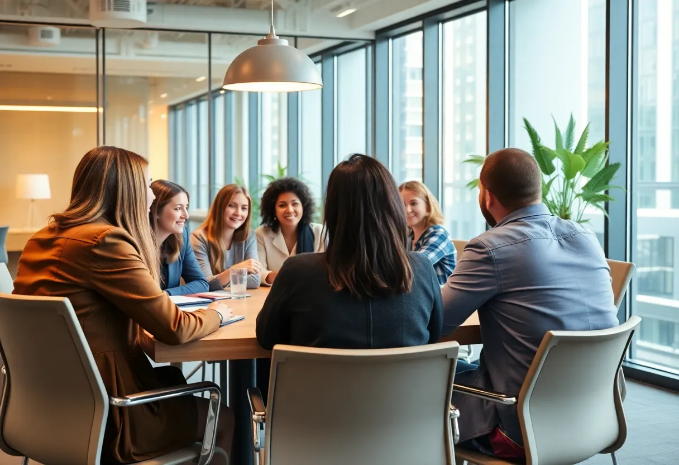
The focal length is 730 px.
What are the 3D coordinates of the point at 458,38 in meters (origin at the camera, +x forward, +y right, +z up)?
(6.51, 1.06, 1.73)

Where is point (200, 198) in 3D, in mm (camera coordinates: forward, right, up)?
(7402, -1406, 342)

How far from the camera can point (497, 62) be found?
5902mm

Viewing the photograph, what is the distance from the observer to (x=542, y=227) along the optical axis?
2174 millimetres

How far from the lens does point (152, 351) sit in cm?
209

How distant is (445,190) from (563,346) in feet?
16.4

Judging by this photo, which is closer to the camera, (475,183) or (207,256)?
(207,256)

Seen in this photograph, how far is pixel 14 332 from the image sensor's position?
1.91m

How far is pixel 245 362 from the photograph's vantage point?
8.89ft

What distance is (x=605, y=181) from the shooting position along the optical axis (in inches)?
180

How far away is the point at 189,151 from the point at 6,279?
14.2 feet

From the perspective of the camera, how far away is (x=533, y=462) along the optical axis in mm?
1920

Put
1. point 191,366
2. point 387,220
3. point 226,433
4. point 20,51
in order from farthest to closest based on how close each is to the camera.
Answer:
point 20,51
point 191,366
point 226,433
point 387,220

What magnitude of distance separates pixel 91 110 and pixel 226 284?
13.4 ft

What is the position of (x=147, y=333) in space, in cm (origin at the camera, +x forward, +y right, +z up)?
(220, -58, -30)

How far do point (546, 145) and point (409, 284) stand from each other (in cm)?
415

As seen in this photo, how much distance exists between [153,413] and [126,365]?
155 mm

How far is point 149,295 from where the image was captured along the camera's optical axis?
1.99 meters

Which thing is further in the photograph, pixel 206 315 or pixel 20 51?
pixel 20 51

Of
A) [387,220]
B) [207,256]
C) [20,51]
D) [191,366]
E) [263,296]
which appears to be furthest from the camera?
[20,51]

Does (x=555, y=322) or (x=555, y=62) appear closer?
(x=555, y=322)

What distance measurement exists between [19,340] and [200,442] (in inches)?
22.8

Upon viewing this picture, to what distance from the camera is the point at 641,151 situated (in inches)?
187
